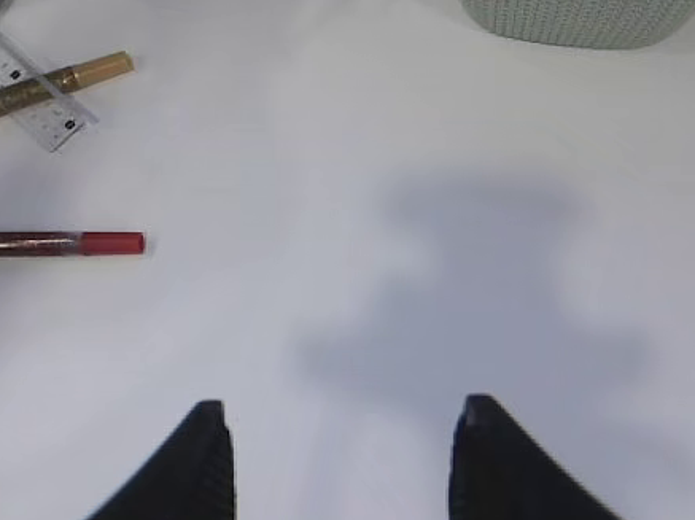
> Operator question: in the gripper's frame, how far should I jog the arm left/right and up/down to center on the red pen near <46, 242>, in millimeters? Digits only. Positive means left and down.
157, 101
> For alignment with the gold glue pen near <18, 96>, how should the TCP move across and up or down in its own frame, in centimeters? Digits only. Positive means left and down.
18.3, 3.3
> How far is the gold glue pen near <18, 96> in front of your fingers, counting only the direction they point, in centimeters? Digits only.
37.1
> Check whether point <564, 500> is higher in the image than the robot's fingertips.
no
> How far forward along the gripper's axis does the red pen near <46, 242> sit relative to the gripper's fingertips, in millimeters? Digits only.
306
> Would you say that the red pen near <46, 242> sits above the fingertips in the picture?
yes
